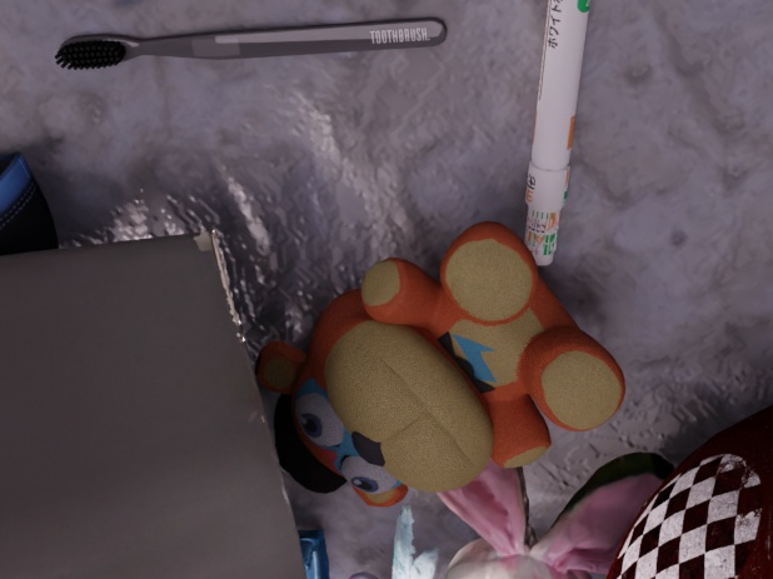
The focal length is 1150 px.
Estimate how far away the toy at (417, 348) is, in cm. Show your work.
Endpoints: (281, 467), (599, 343)
Real size ≈ 15.2 cm
Size in pixels = sqrt((599 - 281)^2 + (467 - 343)^2) = 341 px
Depth = focal length * real size / size in pixels = 1150 * 15.2 / 341 = 51.3 cm
